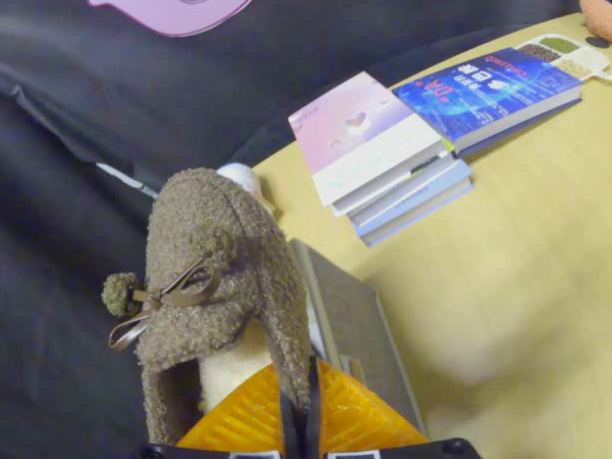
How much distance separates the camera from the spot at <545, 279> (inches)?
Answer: 11.2
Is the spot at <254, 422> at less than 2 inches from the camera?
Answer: Nope
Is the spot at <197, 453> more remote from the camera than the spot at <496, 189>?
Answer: Nope
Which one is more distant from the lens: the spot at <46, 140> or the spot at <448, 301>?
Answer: spot at <46, 140>
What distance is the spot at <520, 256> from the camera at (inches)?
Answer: 12.4
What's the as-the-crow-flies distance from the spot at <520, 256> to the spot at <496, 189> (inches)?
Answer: 4.2
